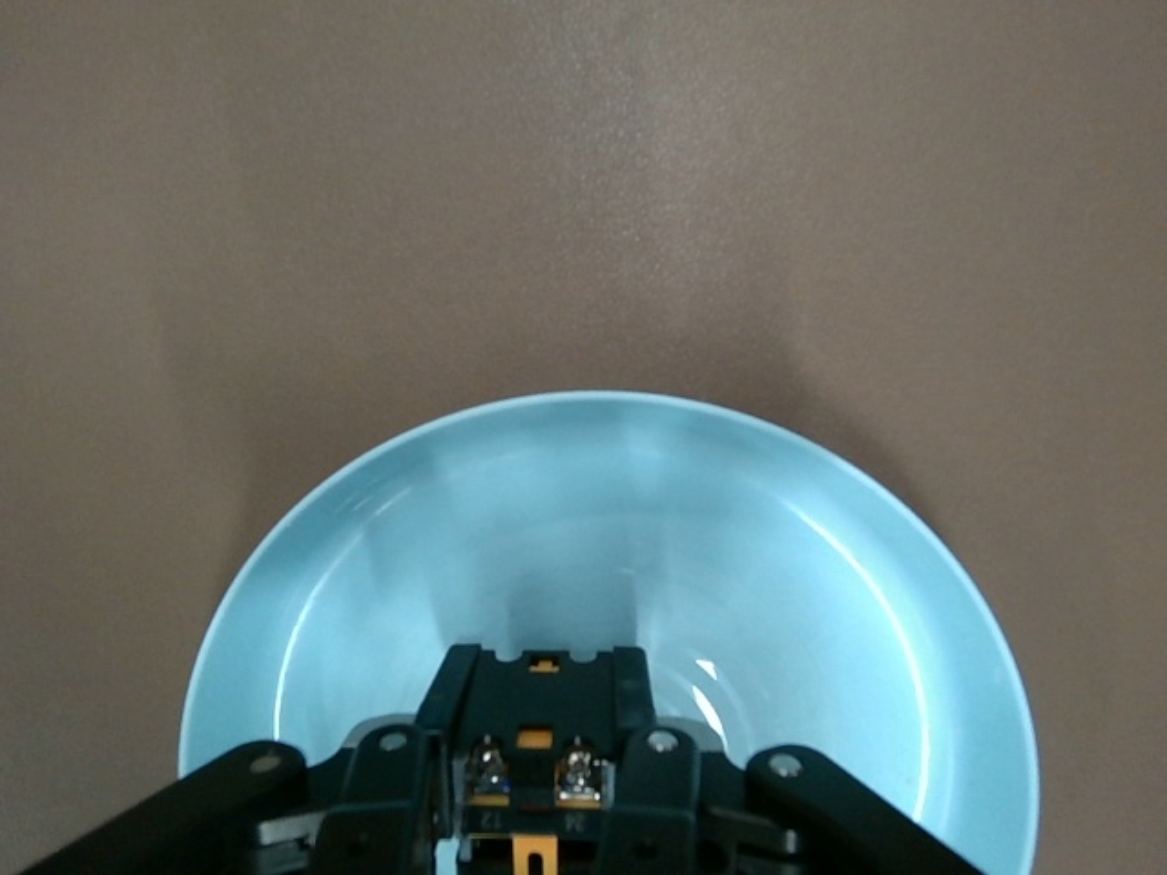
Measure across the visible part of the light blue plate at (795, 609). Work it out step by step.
Physical span ≈ 16.1 cm
Opposite edges: (249, 562), (1011, 658)
Span in pixels = √((1011 - 249)² + (658 - 562)²) = 768 px
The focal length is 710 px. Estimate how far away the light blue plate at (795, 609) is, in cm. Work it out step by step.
Depth = focal length · physical span / span in pixels = 710 · 16.1 / 768 = 14.9 cm
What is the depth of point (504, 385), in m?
0.160
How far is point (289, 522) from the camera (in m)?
0.149
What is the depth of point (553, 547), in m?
0.159
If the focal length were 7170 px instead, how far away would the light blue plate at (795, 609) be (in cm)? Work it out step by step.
Depth = focal length · physical span / span in pixels = 7170 · 16.1 / 768 = 150.3 cm
